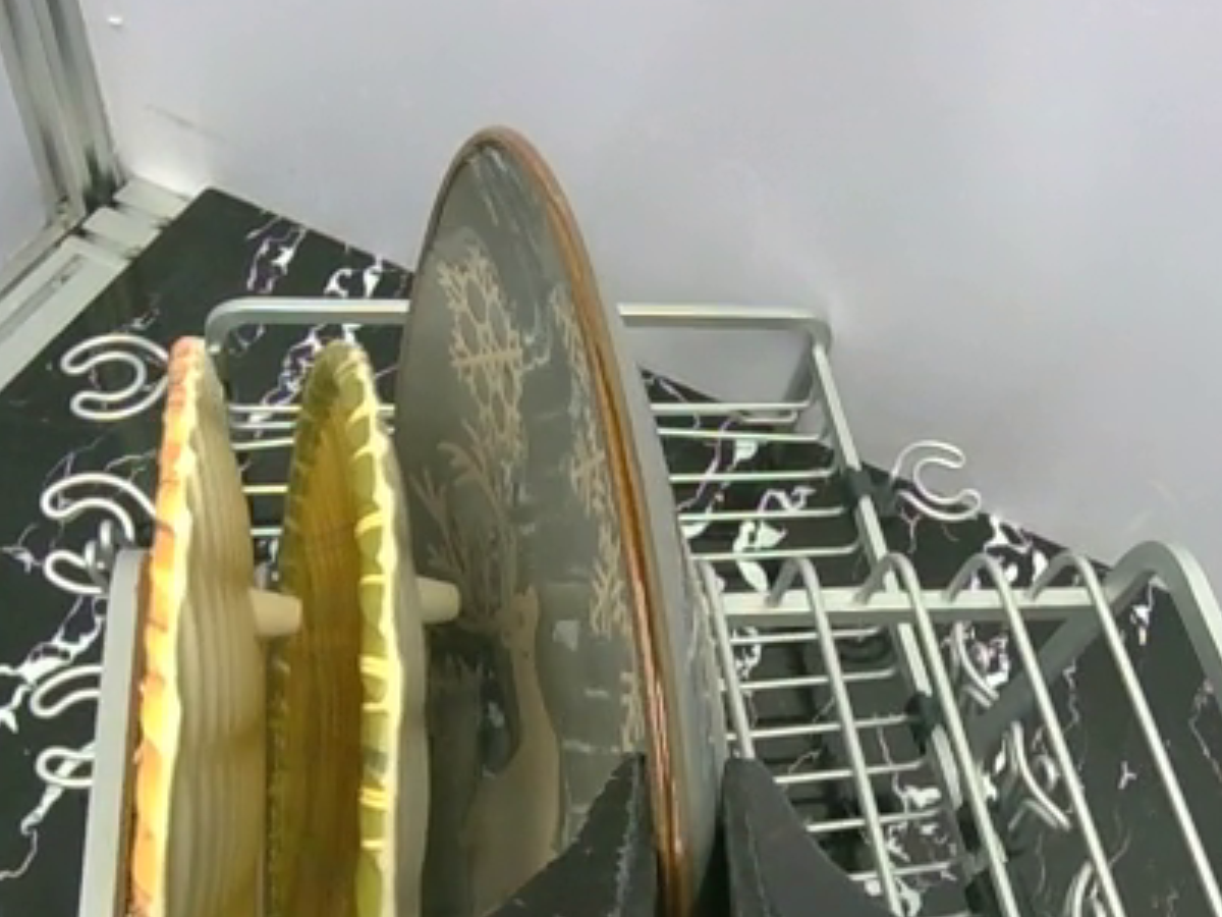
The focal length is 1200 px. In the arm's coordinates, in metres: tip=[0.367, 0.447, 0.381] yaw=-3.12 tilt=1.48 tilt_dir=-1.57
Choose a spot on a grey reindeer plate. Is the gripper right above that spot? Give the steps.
Grey reindeer plate: at (575, 661)
Spot straight below the gripper: (691, 786)
Gap right in the picture ≈ -0.014 m
Gap up in the picture ≈ 0.036 m
Picture right, in the arm's axes = (cos(yaw), sin(yaw)) = (cos(-3.12), sin(-3.12)) = (-1.000, -0.022)
Picture up, in the arm's axes = (-sin(yaw), cos(yaw)) = (0.022, -1.000)
Move = gap right · picture right + gap up · picture up = -0.014 · (-1.000, -0.022) + 0.036 · (0.022, -1.000) = (0.015, -0.036) m
Target = tip + move = (0.367, 0.447) + (0.015, -0.036) = (0.382, 0.411) m
Length of the move = √(0.015² + (-0.036)²) = 0.039 m
Lined up (within 0.02 m)? 0.039 ≥ 0.02, so no
